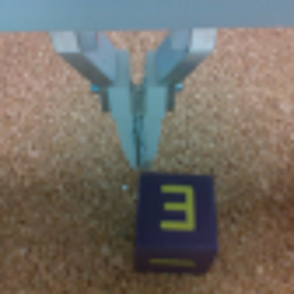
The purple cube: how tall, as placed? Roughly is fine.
It's 0.03 meters tall.
